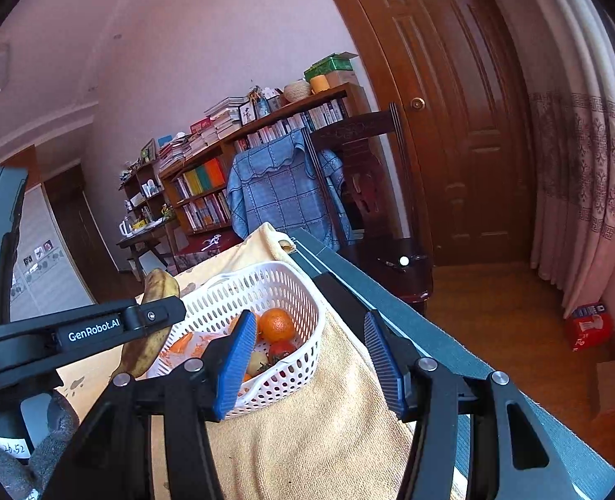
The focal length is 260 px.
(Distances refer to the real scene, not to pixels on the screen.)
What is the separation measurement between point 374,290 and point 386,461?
21.2 centimetres

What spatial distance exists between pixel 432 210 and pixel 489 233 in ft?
1.19

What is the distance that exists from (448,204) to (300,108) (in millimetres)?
907

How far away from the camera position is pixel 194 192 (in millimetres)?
1816

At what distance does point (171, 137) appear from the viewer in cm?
177.2

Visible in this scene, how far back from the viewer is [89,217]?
3.83m

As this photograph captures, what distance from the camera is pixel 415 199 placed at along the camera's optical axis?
3.057 ft

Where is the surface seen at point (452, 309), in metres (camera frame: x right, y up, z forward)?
(0.696, -0.286, 1.069)

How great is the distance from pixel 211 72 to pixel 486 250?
2.09 meters

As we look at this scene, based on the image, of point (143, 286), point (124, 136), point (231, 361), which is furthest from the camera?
point (143, 286)

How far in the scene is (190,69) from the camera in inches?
55.84

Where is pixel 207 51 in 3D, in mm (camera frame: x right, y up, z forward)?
(-702, 1400, 1292)

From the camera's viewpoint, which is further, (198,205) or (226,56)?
(198,205)

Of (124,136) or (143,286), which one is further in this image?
(143,286)

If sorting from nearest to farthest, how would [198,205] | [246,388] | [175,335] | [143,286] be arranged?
[246,388]
[175,335]
[198,205]
[143,286]

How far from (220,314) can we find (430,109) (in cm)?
126.4

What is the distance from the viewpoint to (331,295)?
0.31 m

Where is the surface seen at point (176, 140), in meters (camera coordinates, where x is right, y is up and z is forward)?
(-0.925, 0.773, 1.515)

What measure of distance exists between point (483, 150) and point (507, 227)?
0.44m

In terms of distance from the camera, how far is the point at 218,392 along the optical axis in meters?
0.07

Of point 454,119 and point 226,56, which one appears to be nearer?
point 454,119

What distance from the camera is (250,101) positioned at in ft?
4.00

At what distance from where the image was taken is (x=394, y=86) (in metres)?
1.02
